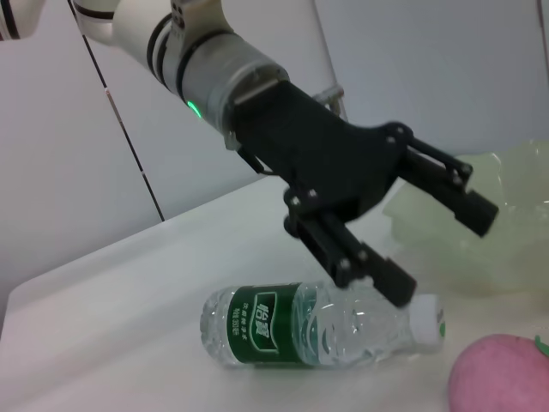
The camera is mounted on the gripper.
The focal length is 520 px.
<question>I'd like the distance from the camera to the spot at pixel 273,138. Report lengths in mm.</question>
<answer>It's about 291 millimetres away.</answer>
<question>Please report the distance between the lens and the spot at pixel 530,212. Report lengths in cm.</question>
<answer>Looks like 48.9 centimetres.</answer>
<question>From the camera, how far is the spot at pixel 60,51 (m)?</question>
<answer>Looks like 0.737 metres.</answer>
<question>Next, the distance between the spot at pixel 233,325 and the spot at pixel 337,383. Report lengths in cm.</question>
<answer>The distance is about 8.4 centimetres.</answer>
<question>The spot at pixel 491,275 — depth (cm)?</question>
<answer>Approximately 37.7 centimetres.</answer>
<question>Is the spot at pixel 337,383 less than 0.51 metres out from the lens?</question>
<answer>Yes</answer>
